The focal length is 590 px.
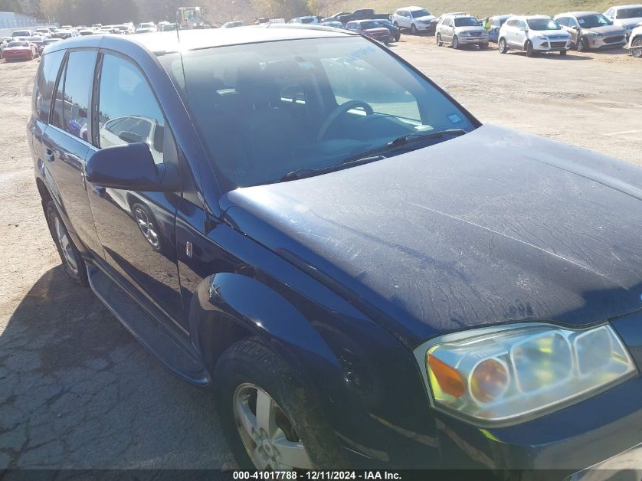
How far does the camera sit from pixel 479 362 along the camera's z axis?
1.65m

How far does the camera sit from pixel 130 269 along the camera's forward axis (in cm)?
327

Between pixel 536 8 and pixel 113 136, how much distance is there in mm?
54692

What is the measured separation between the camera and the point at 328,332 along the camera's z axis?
1.87 meters

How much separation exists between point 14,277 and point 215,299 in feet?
11.4

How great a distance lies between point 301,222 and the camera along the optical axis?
2.16 meters

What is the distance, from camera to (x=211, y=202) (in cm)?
242

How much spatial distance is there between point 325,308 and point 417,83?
2155mm

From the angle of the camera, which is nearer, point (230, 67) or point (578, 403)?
point (578, 403)

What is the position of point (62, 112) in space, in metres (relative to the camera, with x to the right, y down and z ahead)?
(-1.73, -0.86, 3.97)

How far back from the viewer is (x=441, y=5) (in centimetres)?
6271

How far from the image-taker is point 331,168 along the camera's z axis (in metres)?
2.70

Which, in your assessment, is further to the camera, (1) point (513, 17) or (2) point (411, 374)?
(1) point (513, 17)

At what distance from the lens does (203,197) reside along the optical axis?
2.45 meters

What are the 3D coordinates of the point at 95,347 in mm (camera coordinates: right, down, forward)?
(-1453, 688, 3822)

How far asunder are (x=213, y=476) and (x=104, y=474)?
0.52m

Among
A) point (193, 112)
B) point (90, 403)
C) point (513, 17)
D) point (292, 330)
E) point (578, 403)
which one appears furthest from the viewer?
point (513, 17)

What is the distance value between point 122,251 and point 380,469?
205cm

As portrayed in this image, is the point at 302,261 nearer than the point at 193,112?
Yes

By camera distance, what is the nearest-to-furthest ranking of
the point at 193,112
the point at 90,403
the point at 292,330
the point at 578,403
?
1. the point at 578,403
2. the point at 292,330
3. the point at 193,112
4. the point at 90,403

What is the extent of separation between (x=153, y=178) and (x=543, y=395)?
1.72 m

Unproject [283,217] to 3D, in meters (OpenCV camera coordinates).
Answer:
(-0.14, -0.08, 2.19)

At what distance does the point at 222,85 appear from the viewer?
113 inches
